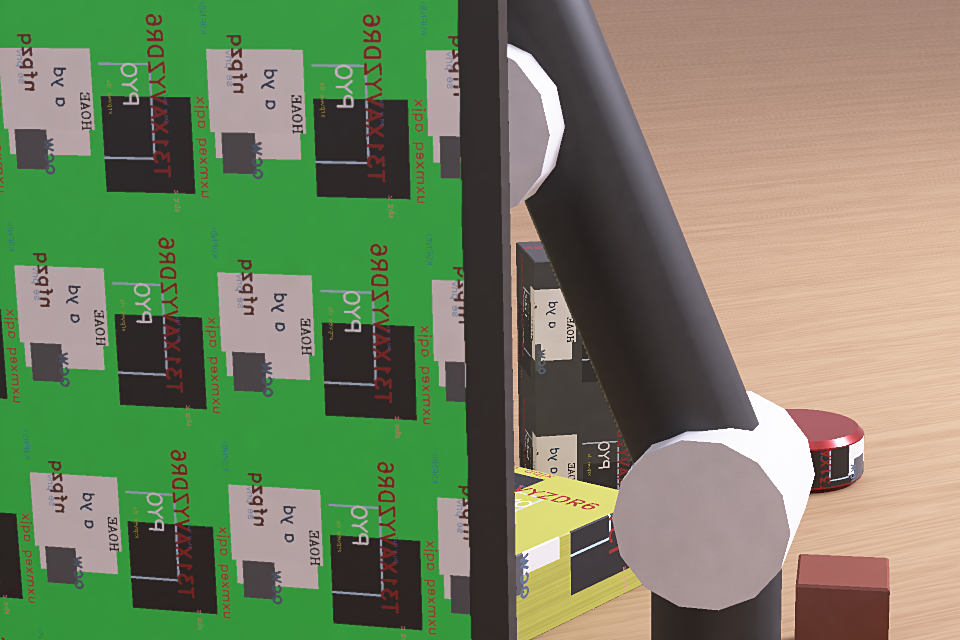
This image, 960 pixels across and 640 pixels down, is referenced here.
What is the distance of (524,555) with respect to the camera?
3.451ft

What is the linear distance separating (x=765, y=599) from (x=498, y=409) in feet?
1.196

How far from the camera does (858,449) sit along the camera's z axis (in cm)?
130.3

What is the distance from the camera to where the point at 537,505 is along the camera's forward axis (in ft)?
3.690

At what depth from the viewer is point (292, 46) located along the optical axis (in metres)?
0.443

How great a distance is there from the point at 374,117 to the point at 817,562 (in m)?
0.652

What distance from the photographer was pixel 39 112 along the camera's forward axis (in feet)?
1.515

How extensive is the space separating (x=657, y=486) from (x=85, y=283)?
1.128 ft

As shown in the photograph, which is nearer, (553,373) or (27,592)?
(27,592)

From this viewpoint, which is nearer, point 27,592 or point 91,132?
point 91,132

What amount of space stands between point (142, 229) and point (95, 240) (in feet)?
0.040

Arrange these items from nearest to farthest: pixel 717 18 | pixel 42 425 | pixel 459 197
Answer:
pixel 459 197 → pixel 42 425 → pixel 717 18

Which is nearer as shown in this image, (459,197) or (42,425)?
(459,197)

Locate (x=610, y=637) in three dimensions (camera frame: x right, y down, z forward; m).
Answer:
(0.069, 0.169, 1.068)

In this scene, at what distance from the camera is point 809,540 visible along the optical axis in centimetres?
120.9

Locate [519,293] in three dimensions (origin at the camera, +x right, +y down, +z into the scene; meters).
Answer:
(0.025, -0.017, 1.293)

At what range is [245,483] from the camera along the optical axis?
471 millimetres

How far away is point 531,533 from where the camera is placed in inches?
42.50

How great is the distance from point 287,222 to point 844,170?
214.7 centimetres

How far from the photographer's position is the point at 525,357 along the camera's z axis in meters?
1.285

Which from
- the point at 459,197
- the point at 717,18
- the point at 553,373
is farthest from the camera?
the point at 717,18

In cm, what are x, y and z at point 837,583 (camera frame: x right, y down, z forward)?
(18.0, 13.2, 101.1)

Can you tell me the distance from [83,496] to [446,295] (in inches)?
4.15
